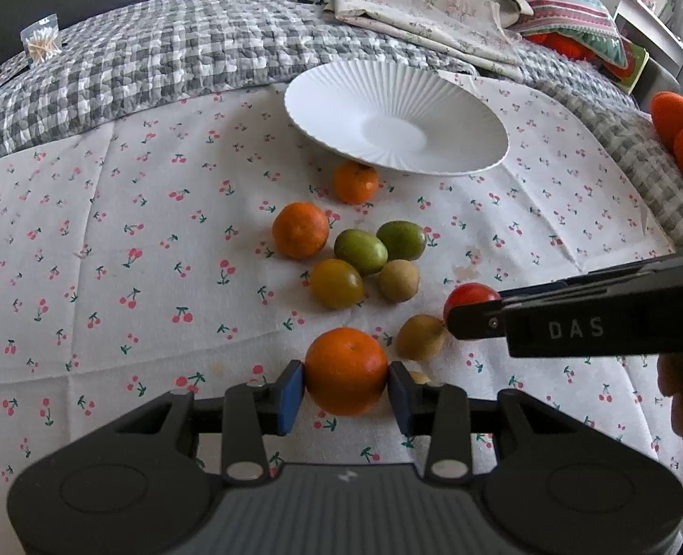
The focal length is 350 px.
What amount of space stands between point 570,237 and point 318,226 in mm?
240

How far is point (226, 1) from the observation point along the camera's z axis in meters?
0.479

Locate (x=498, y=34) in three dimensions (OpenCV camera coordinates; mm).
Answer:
(271, -426, 450)

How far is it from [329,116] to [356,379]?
25.8 centimetres

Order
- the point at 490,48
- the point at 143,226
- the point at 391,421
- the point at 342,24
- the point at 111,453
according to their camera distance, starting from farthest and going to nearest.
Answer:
1. the point at 490,48
2. the point at 342,24
3. the point at 143,226
4. the point at 391,421
5. the point at 111,453

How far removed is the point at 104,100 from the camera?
0.958ft

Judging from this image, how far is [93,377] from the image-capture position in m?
0.171

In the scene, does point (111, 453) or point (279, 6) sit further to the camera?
point (279, 6)

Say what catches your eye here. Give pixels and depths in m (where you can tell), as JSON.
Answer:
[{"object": "grey checked quilt", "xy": [164, 57], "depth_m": 0.310}, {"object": "cherry-print cloth", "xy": [117, 253], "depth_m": 0.223}, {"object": "white ribbed plate", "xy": [342, 95], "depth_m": 0.326}, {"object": "tomato", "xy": [469, 294]}]

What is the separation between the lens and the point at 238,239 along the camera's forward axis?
0.778 ft

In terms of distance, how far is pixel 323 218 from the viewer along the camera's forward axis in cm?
22.3

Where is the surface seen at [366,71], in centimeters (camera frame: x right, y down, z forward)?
(2.7, -23.4, 34.3)

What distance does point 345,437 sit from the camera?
0.172 metres

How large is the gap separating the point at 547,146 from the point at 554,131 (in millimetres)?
43

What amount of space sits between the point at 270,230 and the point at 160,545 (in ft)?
0.718

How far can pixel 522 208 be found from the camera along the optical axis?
0.291m

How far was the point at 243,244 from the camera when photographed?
23.5 centimetres

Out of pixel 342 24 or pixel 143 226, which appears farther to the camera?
pixel 342 24
